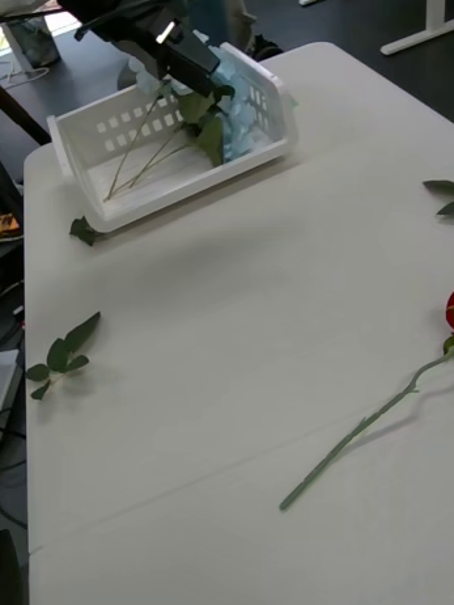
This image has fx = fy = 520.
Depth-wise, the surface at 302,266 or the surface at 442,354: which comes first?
surface at 442,354
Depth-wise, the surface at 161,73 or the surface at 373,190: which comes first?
surface at 161,73
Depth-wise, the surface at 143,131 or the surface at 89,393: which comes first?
surface at 89,393
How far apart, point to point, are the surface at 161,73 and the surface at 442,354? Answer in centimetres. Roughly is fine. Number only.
46
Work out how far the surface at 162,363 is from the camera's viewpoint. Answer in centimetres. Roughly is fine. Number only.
62
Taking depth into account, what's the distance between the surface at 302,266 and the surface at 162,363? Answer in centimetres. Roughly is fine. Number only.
22
